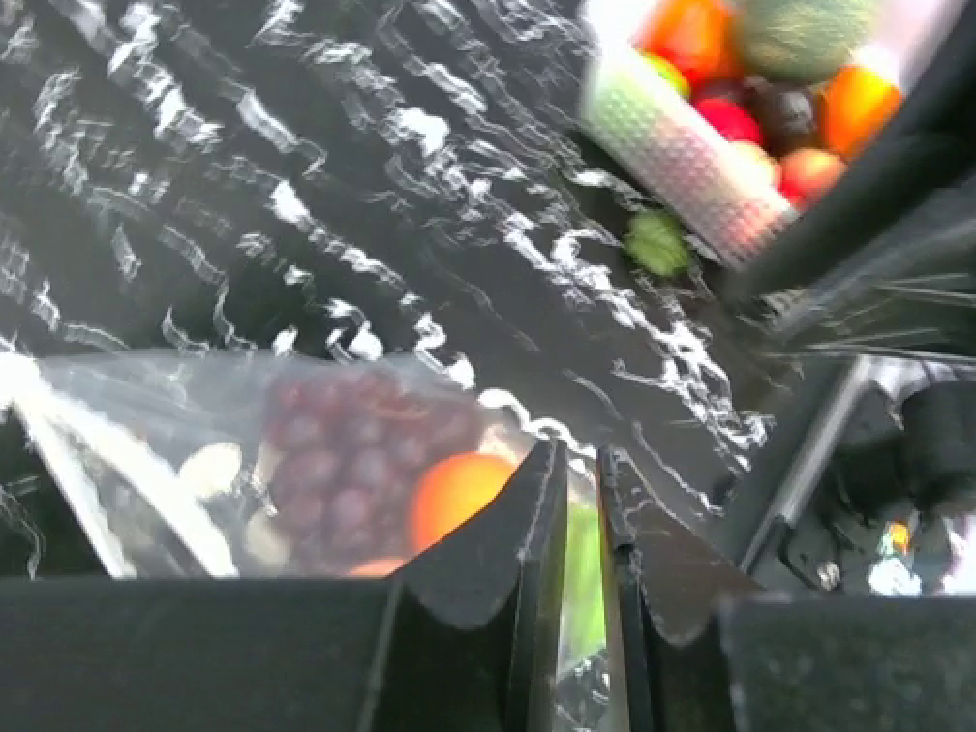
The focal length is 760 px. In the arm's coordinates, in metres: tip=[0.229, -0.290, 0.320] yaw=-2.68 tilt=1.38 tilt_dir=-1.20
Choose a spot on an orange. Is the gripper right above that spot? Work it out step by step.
Orange: at (457, 488)
Going straight down, the gripper lands at: (344, 653)
Error right in the image: about 0.044 m
Error up in the image: about 0.086 m
Image right, in the arm's axes = (cos(yaw), sin(yaw)) = (cos(-2.68), sin(-2.68)) = (-0.895, -0.445)
Image up, in the arm's axes = (-sin(yaw), cos(yaw)) = (0.445, -0.895)
Move = error right * image right + error up * image up = 0.044 * (-0.895, -0.445) + 0.086 * (0.445, -0.895) = (-0.001, -0.097) m
Goal = tip + move = (0.229, -0.290) + (-0.001, -0.097) = (0.228, -0.387) m
Distance to move = sqrt((-0.001)^2 + (-0.097)^2) = 0.097 m
Lined up (within 0.02 m)? 0.097 >= 0.02, so no
